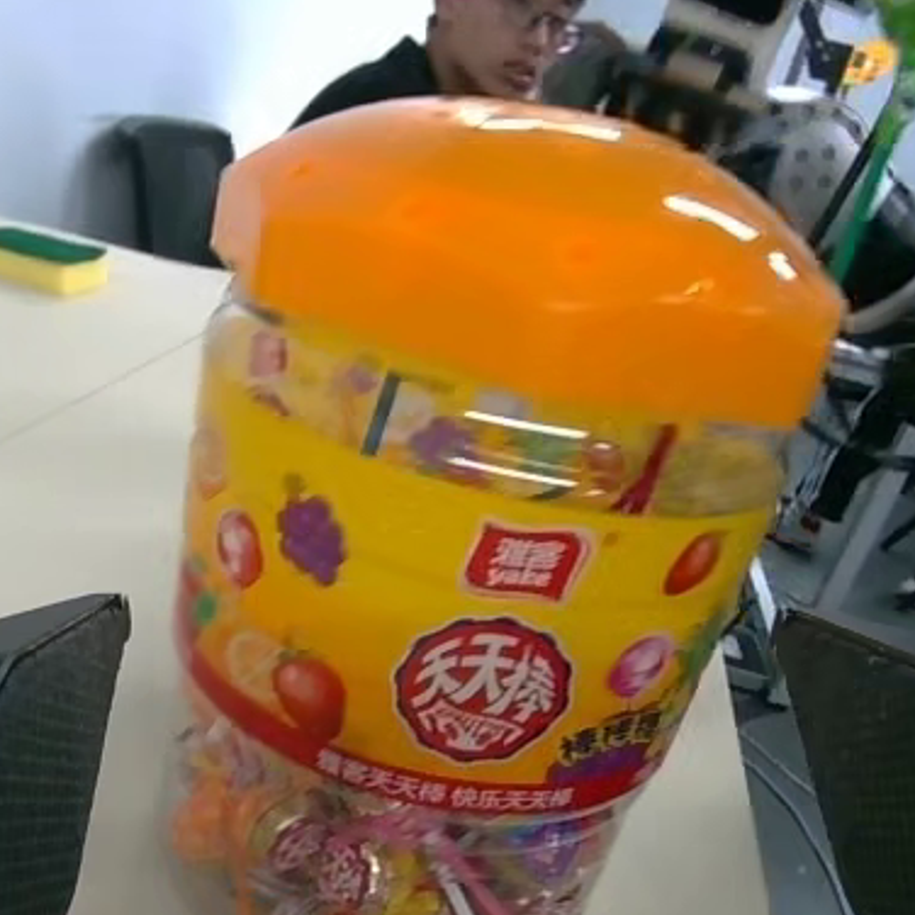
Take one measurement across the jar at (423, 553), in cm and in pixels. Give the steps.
Real size ≈ 10.6 cm
Edges: (184, 527), (738, 589)
Size in pixels = sqrt((738 - 184)^2 + (589 - 527)^2) = 557 px
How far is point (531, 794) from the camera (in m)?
0.178
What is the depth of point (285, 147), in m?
0.160
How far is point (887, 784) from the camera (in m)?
0.080
